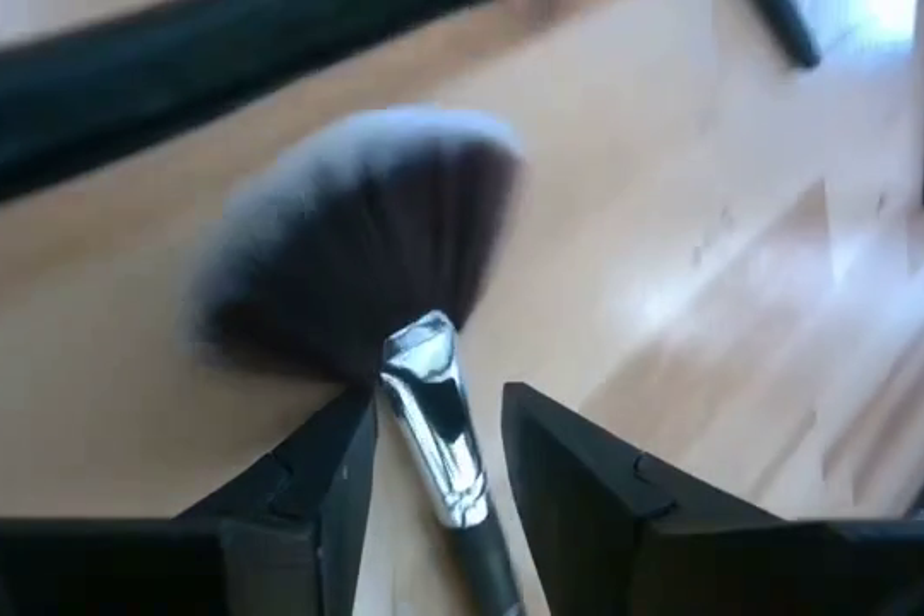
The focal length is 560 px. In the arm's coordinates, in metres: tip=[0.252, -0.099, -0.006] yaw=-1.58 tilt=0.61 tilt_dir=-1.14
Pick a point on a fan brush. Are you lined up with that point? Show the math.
Fan brush: pixel (390, 308)
Where the gripper would land if lowered straight down: (427, 404)
Offset right in the picture ≈ -0.004 m
Offset up in the picture ≈ 0.019 m
Picture right, in the arm's axes = (cos(yaw), sin(yaw)) = (cos(-1.58), sin(-1.58)) = (-0.009, -1.000)
Picture up, in the arm's axes = (-sin(yaw), cos(yaw)) = (1.000, -0.009)
Move = offset right · picture right + offset up · picture up = -0.004 · (-0.009, -1.000) + 0.019 · (1.000, -0.009) = (0.019, 0.004) m
New position = tip + move = (0.252, -0.099) + (0.019, 0.004) = (0.271, -0.095) m
Distance to move = √(0.019² + 0.004²) = 0.019 m
Lined up (within 0.02 m)? 0.019 < 0.02, so yes
